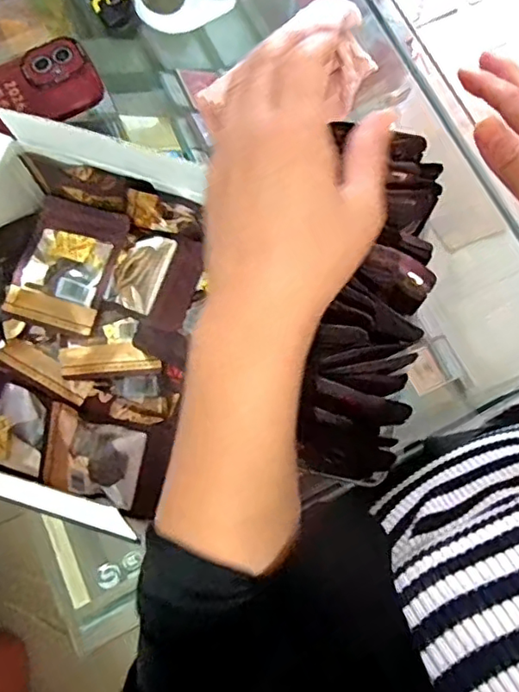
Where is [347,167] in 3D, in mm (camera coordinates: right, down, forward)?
(45, -90, 286)

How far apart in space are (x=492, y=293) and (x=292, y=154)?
586 mm

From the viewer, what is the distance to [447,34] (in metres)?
1.740

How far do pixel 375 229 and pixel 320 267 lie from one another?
0.119ft

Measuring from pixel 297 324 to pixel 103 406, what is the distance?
0.880ft

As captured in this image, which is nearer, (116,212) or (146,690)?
(146,690)

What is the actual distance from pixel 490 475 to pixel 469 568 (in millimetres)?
105

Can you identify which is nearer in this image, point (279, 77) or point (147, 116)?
point (279, 77)

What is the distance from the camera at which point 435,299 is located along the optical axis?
79.5cm

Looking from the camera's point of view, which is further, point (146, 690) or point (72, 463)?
point (72, 463)

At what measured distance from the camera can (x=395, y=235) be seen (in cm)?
41.4

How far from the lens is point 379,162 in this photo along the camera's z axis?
0.283 meters

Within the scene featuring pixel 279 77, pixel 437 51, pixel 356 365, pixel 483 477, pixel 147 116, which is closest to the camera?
pixel 279 77

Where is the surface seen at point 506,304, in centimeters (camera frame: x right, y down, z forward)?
(32.8, -5.6, 75.3)

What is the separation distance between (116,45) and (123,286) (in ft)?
1.679

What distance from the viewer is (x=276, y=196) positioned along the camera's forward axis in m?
0.256

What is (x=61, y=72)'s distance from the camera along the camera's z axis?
0.564 meters

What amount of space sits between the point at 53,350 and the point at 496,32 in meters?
1.923

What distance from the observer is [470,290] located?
0.772m

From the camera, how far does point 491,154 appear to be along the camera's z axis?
0.326 meters

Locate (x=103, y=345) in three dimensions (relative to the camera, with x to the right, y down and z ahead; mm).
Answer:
(-126, -1, 479)

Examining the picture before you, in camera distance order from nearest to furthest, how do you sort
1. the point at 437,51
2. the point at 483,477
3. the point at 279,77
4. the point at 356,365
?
1. the point at 279,77
2. the point at 483,477
3. the point at 356,365
4. the point at 437,51

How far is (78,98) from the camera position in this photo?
561 mm
